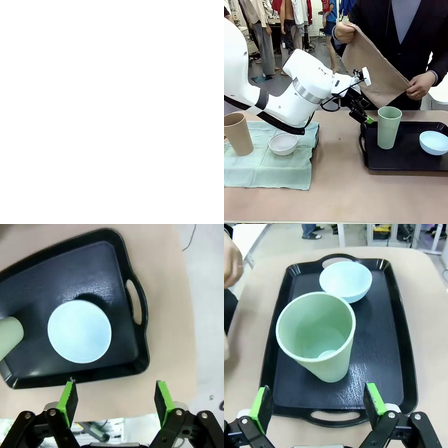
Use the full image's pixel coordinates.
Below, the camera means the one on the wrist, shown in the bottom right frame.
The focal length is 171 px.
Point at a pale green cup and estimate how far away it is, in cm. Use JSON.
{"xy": [316, 335], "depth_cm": 27.5}
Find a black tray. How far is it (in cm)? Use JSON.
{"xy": [382, 333], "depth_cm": 34.6}
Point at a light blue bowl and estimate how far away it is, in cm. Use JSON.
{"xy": [346, 280], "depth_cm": 37.7}
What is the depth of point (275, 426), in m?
0.289
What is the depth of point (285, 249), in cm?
205.4
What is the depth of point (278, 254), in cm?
202.0
